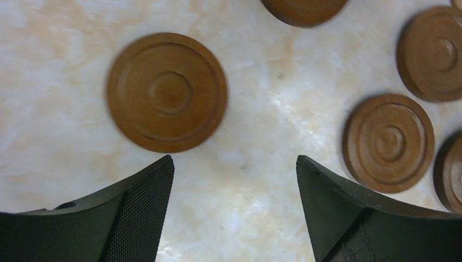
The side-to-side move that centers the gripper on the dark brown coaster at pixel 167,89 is 0.062 m left.
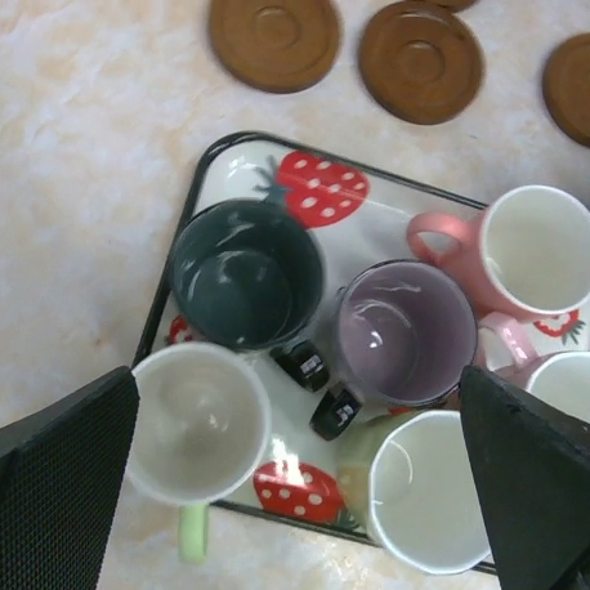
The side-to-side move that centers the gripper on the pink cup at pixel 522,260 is 0.152 m right.
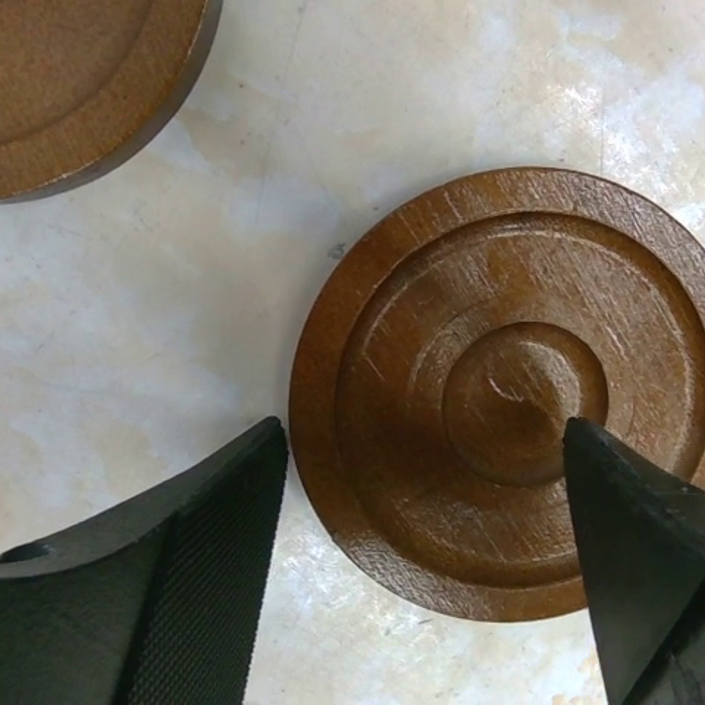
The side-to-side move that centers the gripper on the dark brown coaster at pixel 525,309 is 0.023 m right.
